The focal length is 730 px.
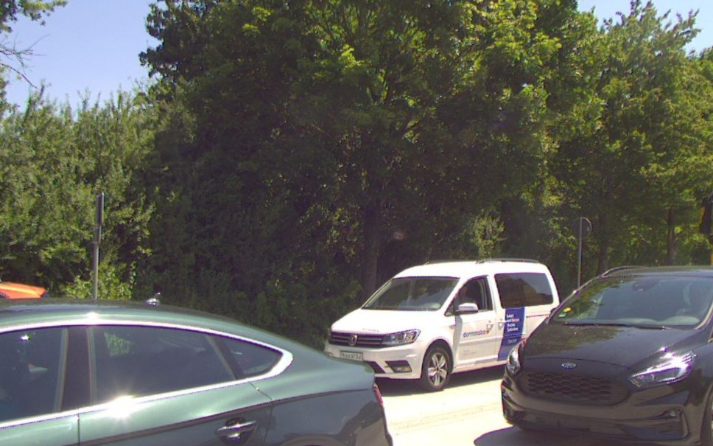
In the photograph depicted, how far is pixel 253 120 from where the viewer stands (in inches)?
692

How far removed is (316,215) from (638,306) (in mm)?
10590

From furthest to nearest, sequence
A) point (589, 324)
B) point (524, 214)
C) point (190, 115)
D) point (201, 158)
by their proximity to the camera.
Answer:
point (524, 214), point (190, 115), point (201, 158), point (589, 324)

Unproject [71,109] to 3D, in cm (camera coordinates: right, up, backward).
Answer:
(-608, 232, -1519)

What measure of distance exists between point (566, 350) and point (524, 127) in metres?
9.49

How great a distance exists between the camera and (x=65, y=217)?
44.2 ft

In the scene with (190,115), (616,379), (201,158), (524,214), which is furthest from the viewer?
(524,214)

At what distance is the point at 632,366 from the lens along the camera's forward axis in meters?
6.10

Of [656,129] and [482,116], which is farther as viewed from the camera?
[656,129]

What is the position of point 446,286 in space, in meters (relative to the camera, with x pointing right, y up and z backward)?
(1.55, -1.08, -12.98)

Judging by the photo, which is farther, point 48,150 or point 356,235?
point 356,235

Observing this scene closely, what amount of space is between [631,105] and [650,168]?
2168 millimetres

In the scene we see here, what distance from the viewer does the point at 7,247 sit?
1252 cm

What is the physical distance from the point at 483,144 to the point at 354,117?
339cm

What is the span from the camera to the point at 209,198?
16744 millimetres

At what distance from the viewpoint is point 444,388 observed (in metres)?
10.1

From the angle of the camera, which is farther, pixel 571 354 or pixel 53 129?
pixel 53 129

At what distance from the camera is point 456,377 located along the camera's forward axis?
1135cm

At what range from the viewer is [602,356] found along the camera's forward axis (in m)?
6.23

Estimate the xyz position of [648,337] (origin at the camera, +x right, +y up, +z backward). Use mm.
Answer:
(2422, -928, -6341)

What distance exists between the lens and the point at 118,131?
49.7 ft

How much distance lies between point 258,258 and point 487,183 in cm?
552

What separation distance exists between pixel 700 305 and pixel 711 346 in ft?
5.01
